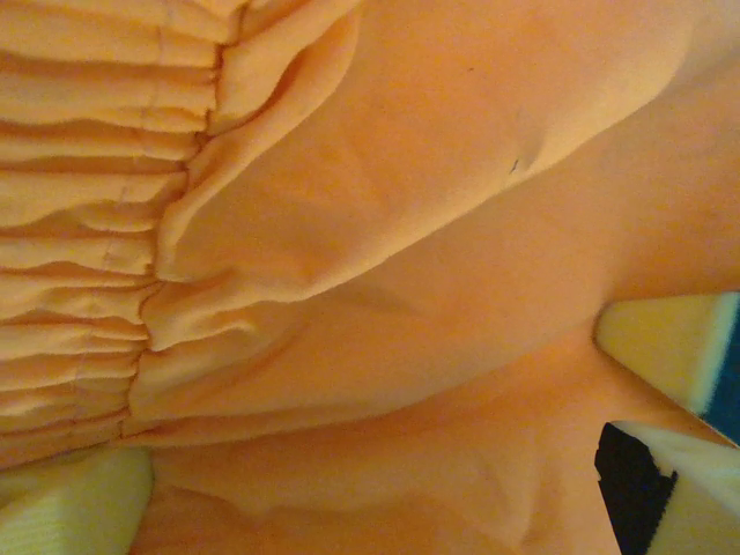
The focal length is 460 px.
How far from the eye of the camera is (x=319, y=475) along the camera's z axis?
0.108 meters

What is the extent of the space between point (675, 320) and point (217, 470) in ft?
0.415

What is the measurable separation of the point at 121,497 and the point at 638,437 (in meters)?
0.096

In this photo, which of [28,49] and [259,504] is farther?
[259,504]

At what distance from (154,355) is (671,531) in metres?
0.091

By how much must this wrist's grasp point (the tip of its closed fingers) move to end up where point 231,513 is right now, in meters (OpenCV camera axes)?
(-0.031, 0.019, 0.009)

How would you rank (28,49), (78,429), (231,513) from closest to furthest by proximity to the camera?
(28,49) → (78,429) → (231,513)

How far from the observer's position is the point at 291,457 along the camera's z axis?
105 millimetres

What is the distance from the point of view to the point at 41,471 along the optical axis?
75mm

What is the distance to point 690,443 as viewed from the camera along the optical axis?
3.10 inches

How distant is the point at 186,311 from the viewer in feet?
0.260

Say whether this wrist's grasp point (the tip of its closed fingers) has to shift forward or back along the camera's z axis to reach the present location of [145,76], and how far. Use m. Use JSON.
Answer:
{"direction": "back", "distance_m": 0.030}

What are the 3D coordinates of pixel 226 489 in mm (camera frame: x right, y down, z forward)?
(-31, 47, 102)

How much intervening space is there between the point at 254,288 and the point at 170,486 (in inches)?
2.04

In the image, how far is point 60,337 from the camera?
0.231ft

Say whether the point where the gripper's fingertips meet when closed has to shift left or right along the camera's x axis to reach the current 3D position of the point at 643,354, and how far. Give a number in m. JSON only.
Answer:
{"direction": "right", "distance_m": 0.080}

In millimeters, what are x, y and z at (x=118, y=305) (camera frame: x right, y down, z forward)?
(-40, 4, 74)

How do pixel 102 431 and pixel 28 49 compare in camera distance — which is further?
pixel 102 431

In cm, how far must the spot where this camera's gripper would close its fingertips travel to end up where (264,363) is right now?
2.8

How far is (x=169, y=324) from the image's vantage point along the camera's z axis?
78mm

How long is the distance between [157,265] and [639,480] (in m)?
0.091

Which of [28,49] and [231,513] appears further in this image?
[231,513]

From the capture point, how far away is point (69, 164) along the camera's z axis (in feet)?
0.212

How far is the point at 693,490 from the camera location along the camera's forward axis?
0.219 feet

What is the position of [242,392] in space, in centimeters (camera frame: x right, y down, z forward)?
(-2.5, 2.3, 9.2)

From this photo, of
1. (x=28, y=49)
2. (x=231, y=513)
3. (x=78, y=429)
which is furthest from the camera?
(x=231, y=513)
